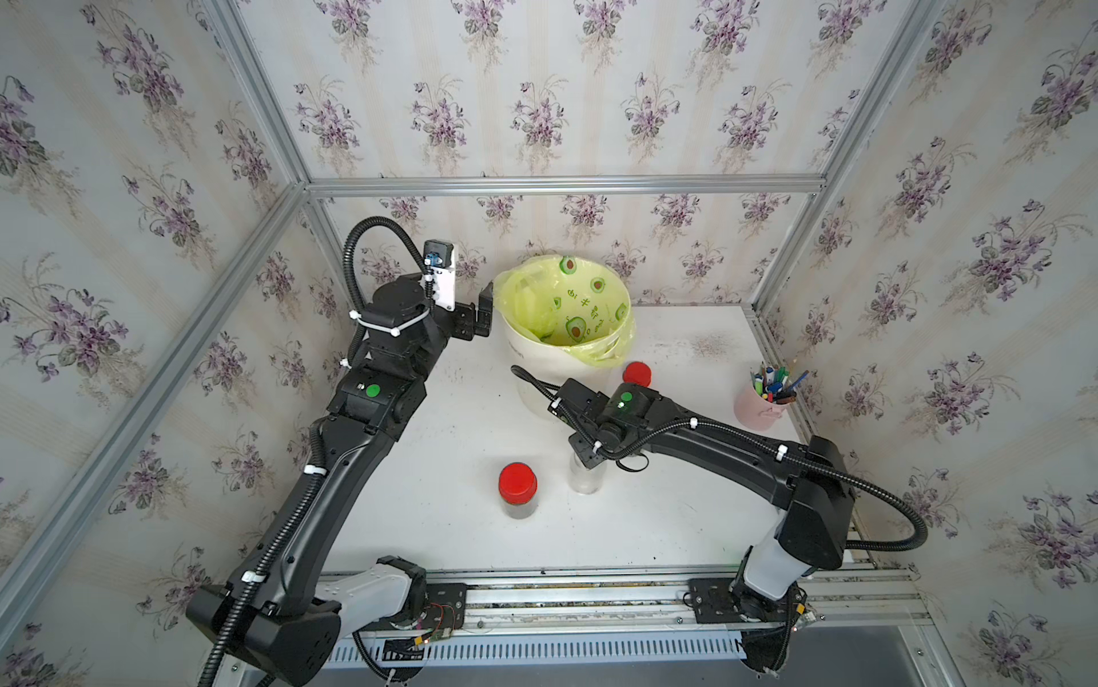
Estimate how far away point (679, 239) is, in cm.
111.9
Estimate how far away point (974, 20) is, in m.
0.671
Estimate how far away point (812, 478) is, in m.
0.502
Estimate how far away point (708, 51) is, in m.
0.807
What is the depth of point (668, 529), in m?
0.836
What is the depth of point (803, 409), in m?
1.074
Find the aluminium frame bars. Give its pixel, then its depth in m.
(104, 481), 0.503 m
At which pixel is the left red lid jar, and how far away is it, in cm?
(518, 482), 77.2 cm
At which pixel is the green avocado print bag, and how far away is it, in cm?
(583, 307), 95.7 cm
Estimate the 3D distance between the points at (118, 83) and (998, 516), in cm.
140.4
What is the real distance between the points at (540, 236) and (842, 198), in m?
0.715
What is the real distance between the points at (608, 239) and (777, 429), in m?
0.628
